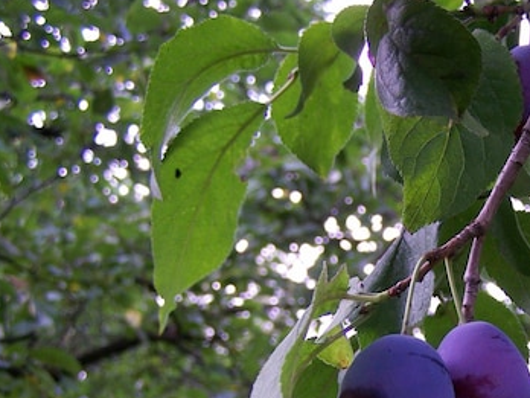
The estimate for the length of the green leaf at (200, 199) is 0.072 meters.
